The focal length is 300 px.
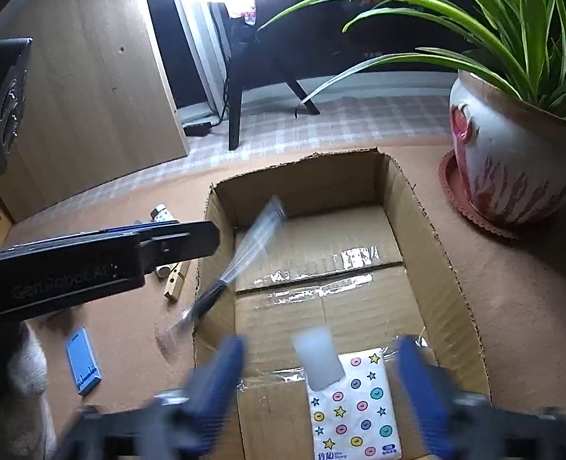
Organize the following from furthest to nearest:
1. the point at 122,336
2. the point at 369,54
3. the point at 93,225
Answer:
the point at 369,54
the point at 93,225
the point at 122,336

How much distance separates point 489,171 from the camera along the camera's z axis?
19.6cm

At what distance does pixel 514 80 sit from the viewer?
0.16m

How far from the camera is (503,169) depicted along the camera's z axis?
0.18 m

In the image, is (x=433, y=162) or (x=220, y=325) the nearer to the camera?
(x=220, y=325)

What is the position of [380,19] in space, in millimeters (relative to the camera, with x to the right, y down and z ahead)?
(151, -370, 401)

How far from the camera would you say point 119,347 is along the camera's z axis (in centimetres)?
25.6

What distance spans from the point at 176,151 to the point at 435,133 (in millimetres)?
389

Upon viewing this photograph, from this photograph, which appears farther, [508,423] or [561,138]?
[561,138]

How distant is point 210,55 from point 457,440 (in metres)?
0.53

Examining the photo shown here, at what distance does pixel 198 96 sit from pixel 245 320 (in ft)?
1.48

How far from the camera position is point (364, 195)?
289mm

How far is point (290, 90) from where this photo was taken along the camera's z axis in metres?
0.49

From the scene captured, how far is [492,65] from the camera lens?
184 millimetres

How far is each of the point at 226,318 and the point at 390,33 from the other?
0.51 m

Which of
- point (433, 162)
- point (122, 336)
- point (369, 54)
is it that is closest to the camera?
point (122, 336)

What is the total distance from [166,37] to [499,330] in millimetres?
616

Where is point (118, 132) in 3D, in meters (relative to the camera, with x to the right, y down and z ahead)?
(-0.271, -0.163, 0.418)

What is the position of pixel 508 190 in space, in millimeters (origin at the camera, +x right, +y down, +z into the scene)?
(181, -38, 193)

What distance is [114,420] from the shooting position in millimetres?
64

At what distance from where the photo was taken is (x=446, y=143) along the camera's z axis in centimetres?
34.3

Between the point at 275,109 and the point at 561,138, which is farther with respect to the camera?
the point at 275,109

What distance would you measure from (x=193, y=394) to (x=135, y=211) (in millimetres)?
368
